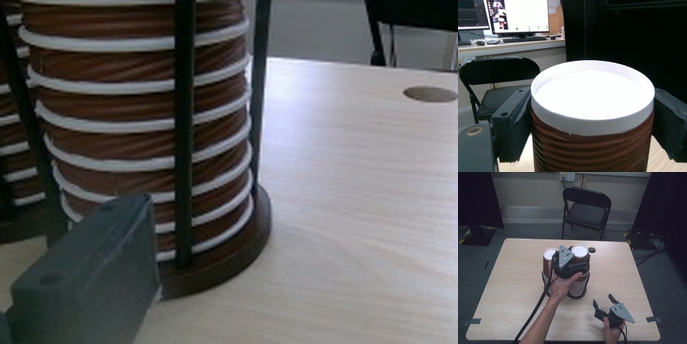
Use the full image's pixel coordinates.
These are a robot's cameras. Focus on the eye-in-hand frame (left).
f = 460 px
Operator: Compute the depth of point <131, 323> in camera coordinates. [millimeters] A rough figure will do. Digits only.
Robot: 89
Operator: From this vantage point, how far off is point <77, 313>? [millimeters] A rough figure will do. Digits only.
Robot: 70
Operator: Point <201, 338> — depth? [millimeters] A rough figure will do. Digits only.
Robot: 176
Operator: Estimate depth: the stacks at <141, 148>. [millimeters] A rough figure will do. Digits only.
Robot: 175
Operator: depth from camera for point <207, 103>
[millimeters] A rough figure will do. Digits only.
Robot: 178
